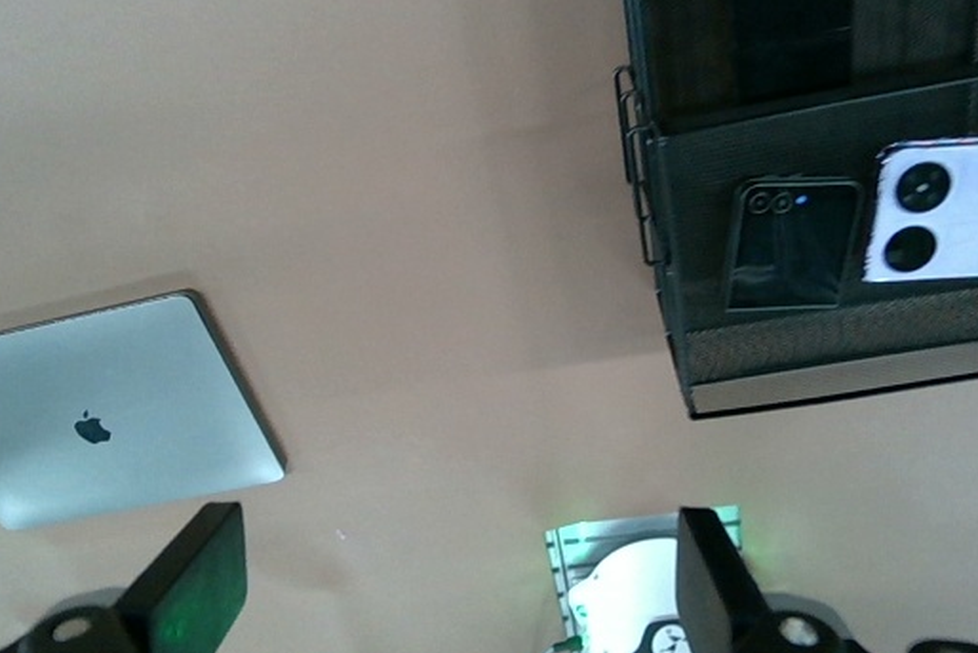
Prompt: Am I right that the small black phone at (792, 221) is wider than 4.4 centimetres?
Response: yes

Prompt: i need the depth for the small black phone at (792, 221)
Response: ~42.4 centimetres

